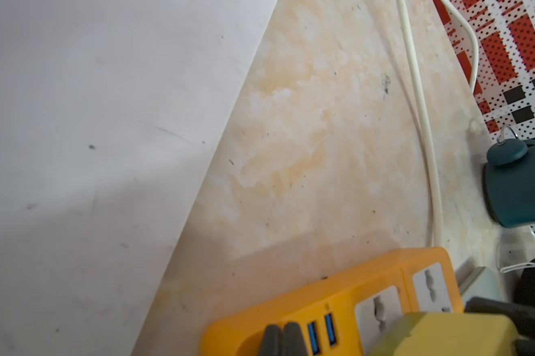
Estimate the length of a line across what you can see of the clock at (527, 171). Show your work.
Actual size ≈ 8.3 cm
Opposite edges: (523, 140), (534, 222)
Size in the image = √((534 − 523)² + (222 − 140)²) = 83 px
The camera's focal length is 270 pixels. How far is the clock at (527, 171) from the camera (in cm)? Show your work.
Distance from the camera = focal length × actual size ÷ size in the image = 270 × 8.3 ÷ 83 = 27.0 cm
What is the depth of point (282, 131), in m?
0.159
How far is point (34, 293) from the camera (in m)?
0.077
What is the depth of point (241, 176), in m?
0.138
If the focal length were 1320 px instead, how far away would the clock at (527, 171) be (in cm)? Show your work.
Distance from the camera = focal length × actual size ÷ size in the image = 1320 × 8.3 ÷ 83 = 132.0 cm
